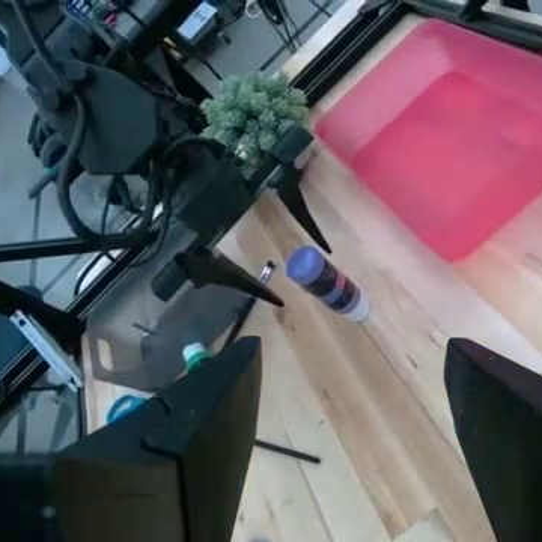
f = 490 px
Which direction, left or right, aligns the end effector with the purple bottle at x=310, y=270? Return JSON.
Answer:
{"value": "left"}
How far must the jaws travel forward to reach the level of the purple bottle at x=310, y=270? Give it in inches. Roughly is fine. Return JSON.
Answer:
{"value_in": 12}
